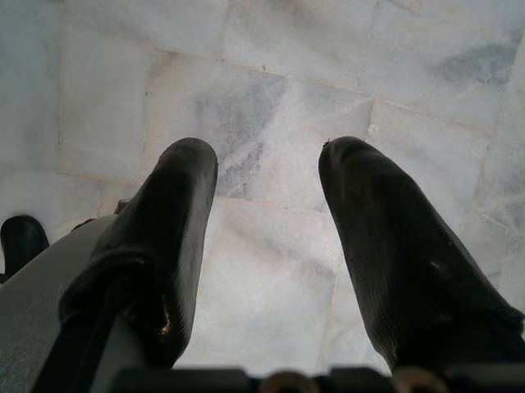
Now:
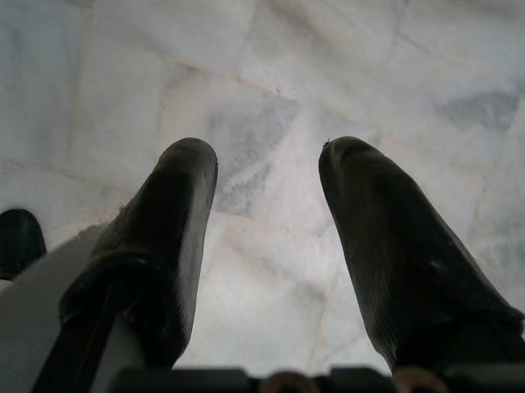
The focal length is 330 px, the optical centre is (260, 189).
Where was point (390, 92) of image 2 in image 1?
[378, 57]
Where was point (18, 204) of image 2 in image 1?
[17, 207]
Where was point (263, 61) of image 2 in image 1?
[245, 39]
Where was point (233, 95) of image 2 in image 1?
[218, 76]
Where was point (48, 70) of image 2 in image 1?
[31, 69]
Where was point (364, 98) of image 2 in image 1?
[352, 66]
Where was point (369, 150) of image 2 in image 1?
on the gripper
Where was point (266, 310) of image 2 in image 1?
[273, 291]
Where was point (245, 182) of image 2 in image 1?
[239, 163]
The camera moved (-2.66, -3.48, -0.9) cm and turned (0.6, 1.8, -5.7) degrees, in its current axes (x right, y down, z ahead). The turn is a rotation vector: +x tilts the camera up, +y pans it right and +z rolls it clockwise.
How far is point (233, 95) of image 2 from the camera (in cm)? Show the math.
Match in image 1: (218, 76)
Lens distortion: small
With the camera's turn undone = (218, 76) rotated by (-0.6, -1.8, 5.7) degrees = (219, 75)
Parallax in y = 75 - 95 = -20 px
Pixels from centre = 75 - 189 = -114 px
Depth = (focal length * move down - pixels from centre * move ahead) / parallax = (330 * (-3.48) - (-114) * (-0.9)) / (-20) = (-1148.4 - 102.6) / (-20) = -1251 / (-20) = 62.5 cm
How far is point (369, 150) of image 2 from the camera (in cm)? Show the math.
Match in image 1: it moves with the camera, so can't triangulate
Depth by eye ~ 8.6 cm
